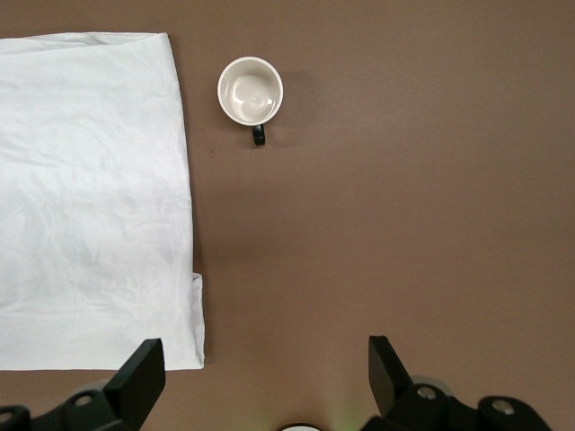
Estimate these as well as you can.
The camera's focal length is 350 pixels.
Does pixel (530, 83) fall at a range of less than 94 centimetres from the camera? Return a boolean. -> True
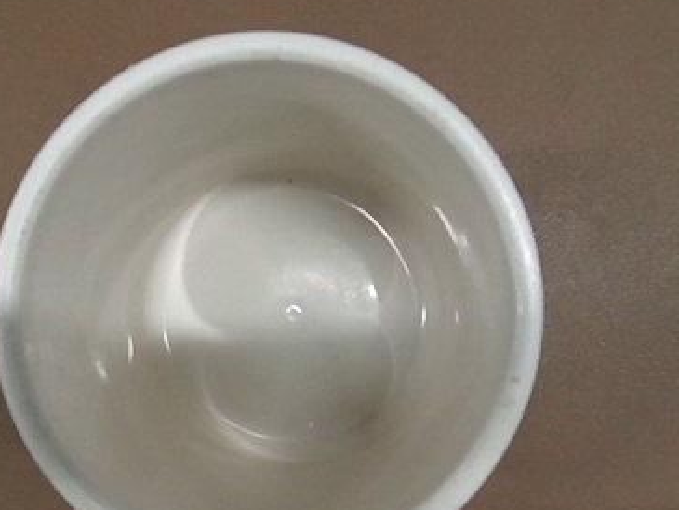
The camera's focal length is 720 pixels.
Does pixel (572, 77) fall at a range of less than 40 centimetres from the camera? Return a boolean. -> True
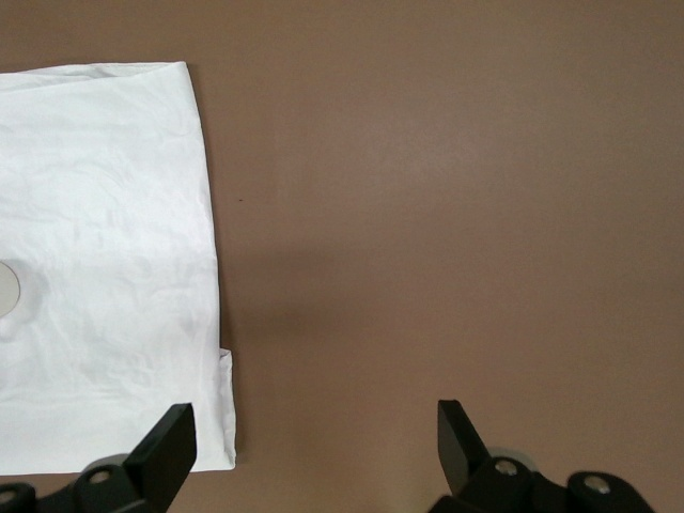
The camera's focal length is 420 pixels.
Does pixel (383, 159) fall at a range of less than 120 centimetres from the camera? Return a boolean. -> True
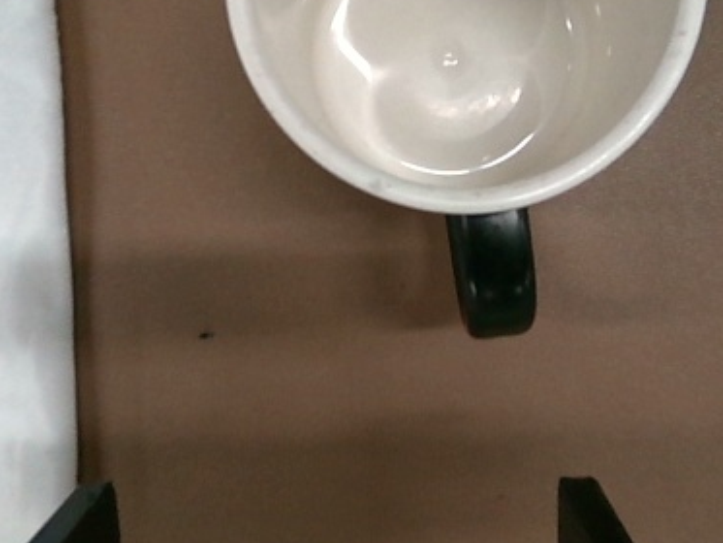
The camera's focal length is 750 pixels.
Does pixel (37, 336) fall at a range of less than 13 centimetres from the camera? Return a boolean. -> False
